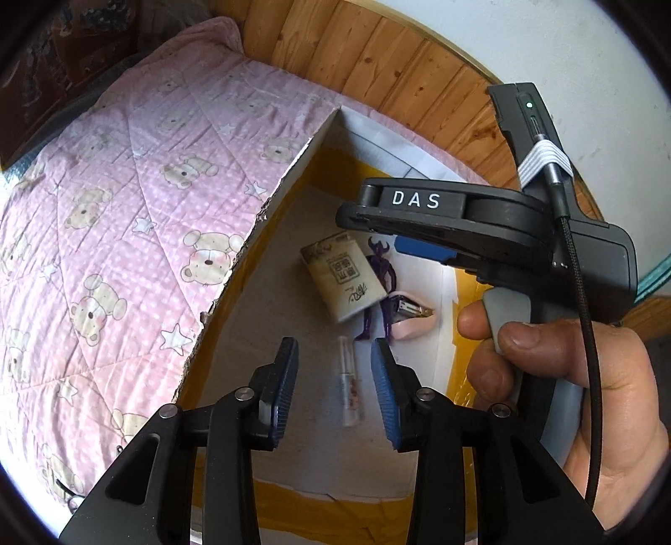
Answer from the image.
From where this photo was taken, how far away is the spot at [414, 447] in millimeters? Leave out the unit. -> 64
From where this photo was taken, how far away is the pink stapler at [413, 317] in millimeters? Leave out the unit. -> 255
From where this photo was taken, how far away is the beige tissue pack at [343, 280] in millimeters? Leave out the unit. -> 229
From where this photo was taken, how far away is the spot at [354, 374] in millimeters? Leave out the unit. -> 229
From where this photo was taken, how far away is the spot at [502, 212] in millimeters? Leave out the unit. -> 70
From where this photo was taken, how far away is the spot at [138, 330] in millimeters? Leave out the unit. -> 170
